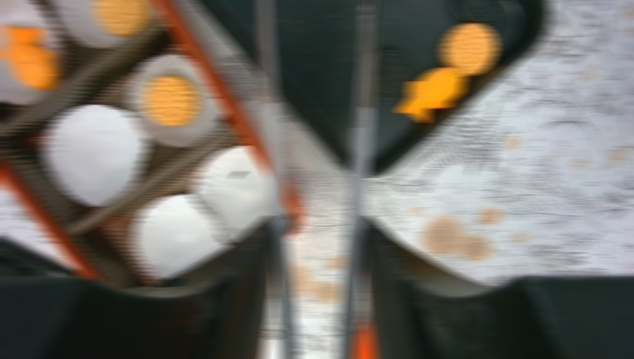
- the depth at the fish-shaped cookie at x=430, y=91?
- 12.0 inches
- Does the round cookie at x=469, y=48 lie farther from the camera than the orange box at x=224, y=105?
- yep
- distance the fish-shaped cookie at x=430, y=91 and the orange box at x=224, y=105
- 7.4 inches
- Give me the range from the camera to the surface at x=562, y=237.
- 14.0 inches
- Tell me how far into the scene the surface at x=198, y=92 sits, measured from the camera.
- 12.0 inches
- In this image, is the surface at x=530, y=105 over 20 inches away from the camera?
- nope
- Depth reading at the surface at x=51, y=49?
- 11.8 inches
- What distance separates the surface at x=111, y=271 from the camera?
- 12.4 inches
